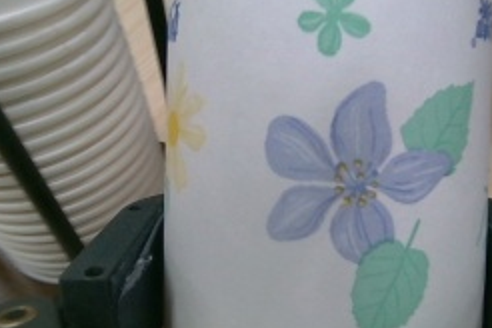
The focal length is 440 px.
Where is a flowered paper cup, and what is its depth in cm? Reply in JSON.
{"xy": [333, 47], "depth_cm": 5.0}
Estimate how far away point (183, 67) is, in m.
0.06
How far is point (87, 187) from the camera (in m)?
0.14
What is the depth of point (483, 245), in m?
0.06
